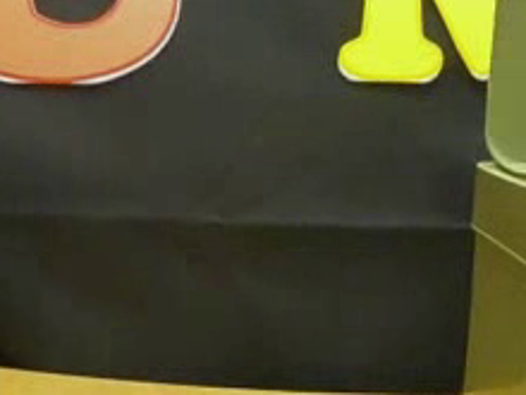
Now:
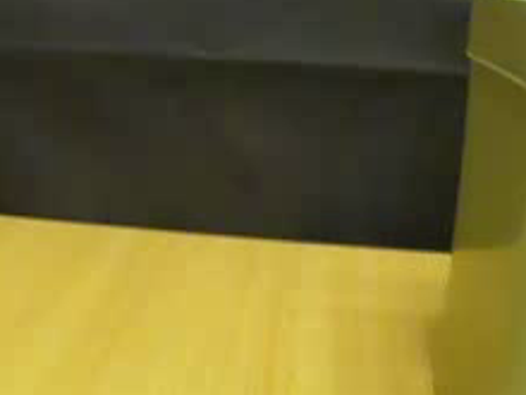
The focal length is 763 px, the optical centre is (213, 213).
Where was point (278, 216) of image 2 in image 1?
[293, 365]
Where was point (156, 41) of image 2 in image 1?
[174, 202]
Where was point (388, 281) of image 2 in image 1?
out of view
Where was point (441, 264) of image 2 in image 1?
out of view
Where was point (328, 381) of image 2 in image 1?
out of view
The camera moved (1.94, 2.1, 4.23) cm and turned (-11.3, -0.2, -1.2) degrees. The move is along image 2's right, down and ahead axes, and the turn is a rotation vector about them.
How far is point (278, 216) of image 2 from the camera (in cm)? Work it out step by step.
In image 1: (293, 365)
Lens distortion: too large to triangulate
Estimated depth ≈ 76.7 cm
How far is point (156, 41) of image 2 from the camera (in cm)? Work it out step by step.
In image 1: (174, 202)
Lens distortion: too large to triangulate
Estimated depth ≈ 72.1 cm
